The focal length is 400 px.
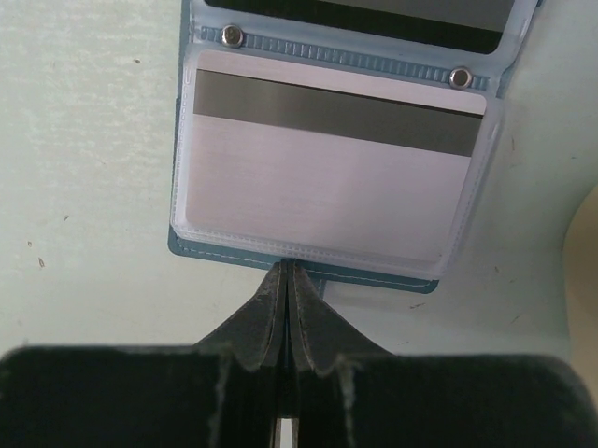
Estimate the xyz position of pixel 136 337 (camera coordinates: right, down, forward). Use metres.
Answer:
(-0.071, 0.050, 0.175)

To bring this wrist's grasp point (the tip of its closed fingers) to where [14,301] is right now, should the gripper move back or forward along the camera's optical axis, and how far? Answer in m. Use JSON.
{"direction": "forward", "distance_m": 0.018}

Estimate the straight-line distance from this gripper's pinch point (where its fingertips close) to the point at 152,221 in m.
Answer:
0.054

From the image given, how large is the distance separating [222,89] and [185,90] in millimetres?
11

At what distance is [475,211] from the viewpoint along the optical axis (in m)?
0.148

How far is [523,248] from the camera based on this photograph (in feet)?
0.506

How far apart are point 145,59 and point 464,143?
0.104 meters

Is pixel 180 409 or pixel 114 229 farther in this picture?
pixel 114 229

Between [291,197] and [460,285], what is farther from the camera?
[460,285]

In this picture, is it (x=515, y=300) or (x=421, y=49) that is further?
(x=515, y=300)

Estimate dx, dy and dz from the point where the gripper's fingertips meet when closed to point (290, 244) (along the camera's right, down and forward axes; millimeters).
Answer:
(2, -10, -13)

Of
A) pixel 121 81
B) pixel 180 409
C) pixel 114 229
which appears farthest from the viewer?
pixel 114 229

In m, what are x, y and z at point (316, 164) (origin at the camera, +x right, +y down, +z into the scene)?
(0.005, -0.018, 0.125)

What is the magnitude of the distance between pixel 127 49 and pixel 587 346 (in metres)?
0.189

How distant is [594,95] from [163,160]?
0.479 feet

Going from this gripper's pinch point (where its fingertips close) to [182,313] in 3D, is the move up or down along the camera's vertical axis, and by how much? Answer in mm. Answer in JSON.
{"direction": "down", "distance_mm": 21}

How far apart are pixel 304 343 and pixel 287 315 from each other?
0.018 m

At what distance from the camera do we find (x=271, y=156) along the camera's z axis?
124mm

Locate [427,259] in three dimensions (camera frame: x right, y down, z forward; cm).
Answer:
(4.3, 1.2, 13.7)

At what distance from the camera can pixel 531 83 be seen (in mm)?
130

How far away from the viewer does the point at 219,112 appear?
120 millimetres

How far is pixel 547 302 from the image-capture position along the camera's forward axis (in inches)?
6.45

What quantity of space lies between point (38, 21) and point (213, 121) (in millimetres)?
66

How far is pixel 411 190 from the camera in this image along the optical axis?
0.128 m

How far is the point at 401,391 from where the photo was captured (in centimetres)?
3.1

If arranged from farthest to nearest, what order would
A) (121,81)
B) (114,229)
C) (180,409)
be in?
(114,229) > (121,81) > (180,409)

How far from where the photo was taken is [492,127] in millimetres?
122
